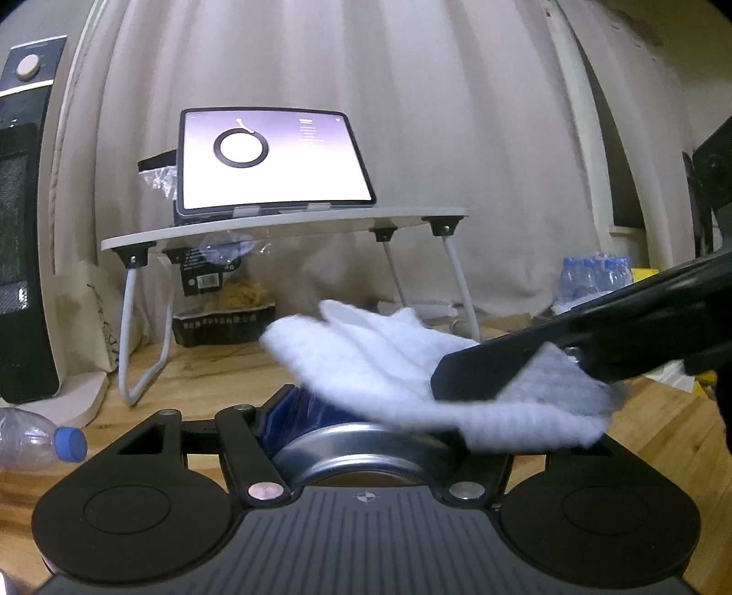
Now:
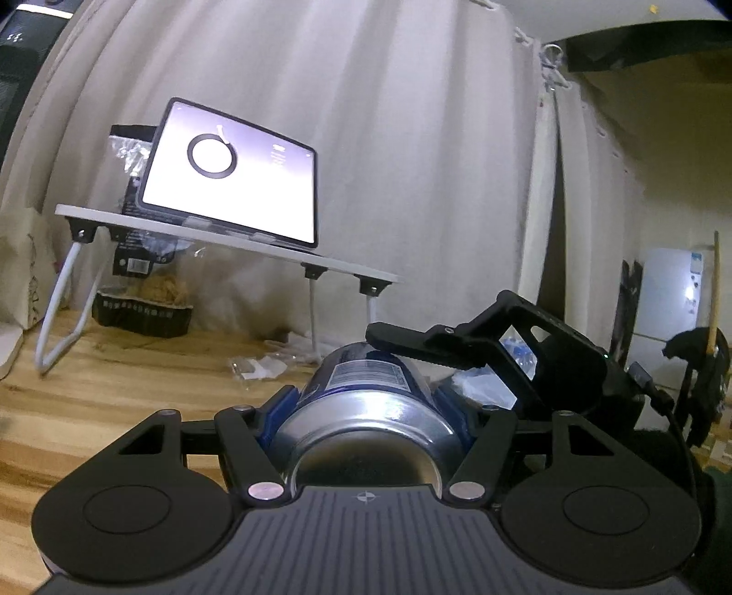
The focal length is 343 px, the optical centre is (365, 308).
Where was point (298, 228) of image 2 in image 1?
[351, 190]
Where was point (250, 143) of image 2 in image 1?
[275, 125]
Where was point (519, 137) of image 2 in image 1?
[541, 51]
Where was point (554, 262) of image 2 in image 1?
[618, 168]
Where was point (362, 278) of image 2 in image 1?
[431, 220]
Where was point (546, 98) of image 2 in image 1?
[550, 7]
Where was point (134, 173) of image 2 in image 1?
[175, 195]
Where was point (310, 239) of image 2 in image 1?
[367, 196]
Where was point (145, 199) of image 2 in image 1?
[186, 206]
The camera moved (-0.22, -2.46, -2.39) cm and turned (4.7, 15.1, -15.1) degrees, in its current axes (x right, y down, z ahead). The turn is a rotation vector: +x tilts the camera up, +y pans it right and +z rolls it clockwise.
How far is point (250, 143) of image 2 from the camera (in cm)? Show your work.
In image 1: (275, 125)
Lens distortion: too large to triangulate
Estimated depth ~ 40.2 cm
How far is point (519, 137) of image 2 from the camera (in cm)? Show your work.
In image 1: (541, 51)
Lens distortion: too large to triangulate
Estimated depth ~ 105.1 cm
